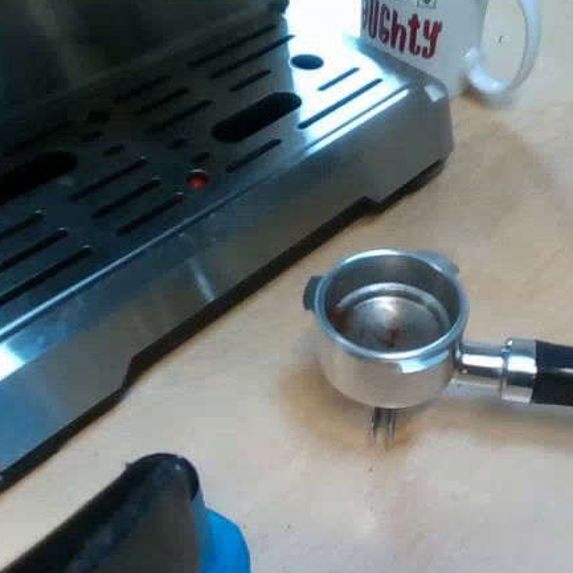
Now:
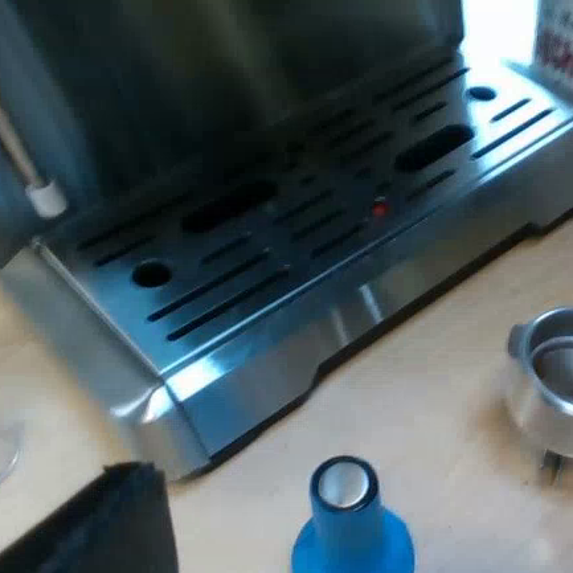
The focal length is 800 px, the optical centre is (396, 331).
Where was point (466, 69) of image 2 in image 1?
[290, 36]
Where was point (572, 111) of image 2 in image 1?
[402, 81]
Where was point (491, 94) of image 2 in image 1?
[318, 63]
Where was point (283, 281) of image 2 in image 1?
[84, 263]
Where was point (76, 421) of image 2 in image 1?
out of view
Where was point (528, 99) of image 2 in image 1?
[357, 69]
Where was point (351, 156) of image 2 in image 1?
[163, 126]
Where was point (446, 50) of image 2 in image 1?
[269, 17]
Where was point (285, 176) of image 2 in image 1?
[85, 148]
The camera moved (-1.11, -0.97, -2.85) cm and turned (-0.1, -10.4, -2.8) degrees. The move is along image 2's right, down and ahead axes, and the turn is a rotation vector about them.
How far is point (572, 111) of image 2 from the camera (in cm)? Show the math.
Same point in image 1: (402, 81)
Lens distortion: small
Without the rotation = (402, 81) rotated by (0.1, 10.4, 2.8) degrees = (562, 79)
Disparity in y = 79 - 111 = -32 px
Pixels from centre = 79 - 331 = -252 px
Depth = (focal length * move down - pixels from centre * move ahead) / disparity = (800 * (-0.97) - (-252) * (-2.85)) / (-32) = (-776 - 718.2) / (-32) = -1494.2 / (-32) = 46.7 cm
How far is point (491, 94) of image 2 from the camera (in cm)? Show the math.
Same point in image 1: (318, 63)
Lens distortion: small
Without the rotation = (318, 63) rotated by (0.1, 10.4, 2.8) degrees = (477, 61)
Disparity in y = 61 - 94 = -33 px
Pixels from centre = 61 - 331 = -270 px
Depth = (focal length * move down - pixels from centre * move ahead) / disparity = (800 * (-0.97) - (-270) * (-2.85)) / (-33) = (-776 - 769.5) / (-33) = -1545.5 / (-33) = 46.8 cm
